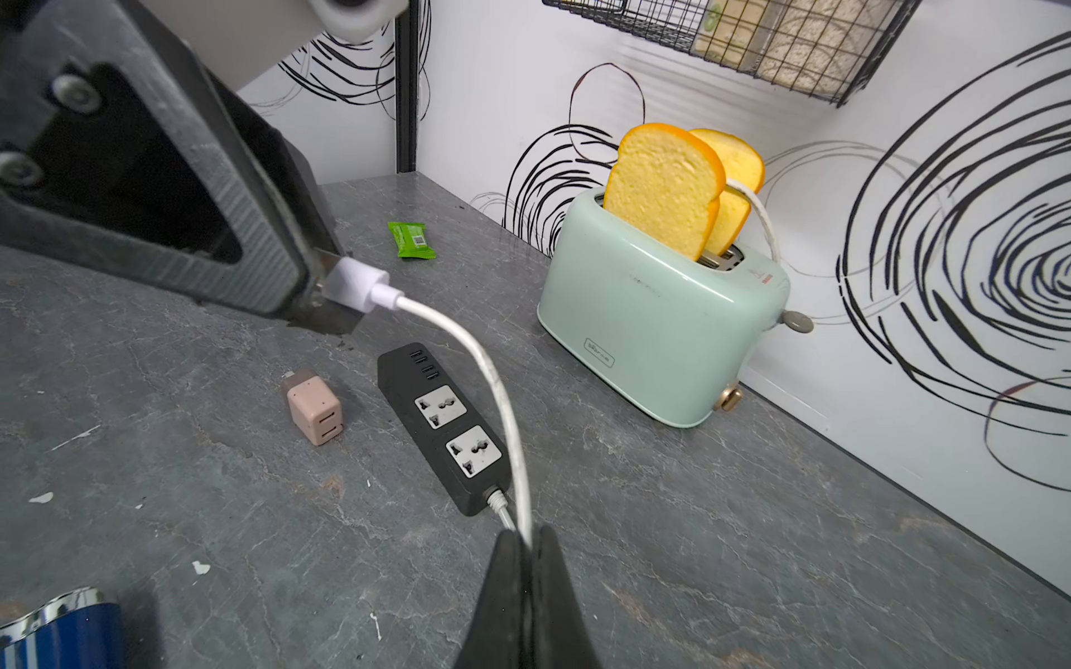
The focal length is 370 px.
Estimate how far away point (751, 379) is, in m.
0.52
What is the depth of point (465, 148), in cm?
70.6
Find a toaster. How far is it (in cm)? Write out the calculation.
Pixel: (664, 321)
Opposite edges: (549, 272), (751, 352)
Span in the image = sqrt((751 - 549)^2 + (352 - 272)^2) = 217 px
Physical span: about 21.2 cm
Depth = focal length * physical span / span in the image = 370 * 21.2 / 217 = 36.1 cm
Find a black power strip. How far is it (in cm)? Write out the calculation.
Pixel: (463, 449)
Opposite edges: (416, 442), (473, 404)
Span in the image = sqrt((473 - 416)^2 + (442 - 404)^2) = 69 px
Physical span: about 5.5 cm
Depth = focal length * physical span / span in the image = 370 * 5.5 / 69 = 29.5 cm
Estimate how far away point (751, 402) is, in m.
0.47
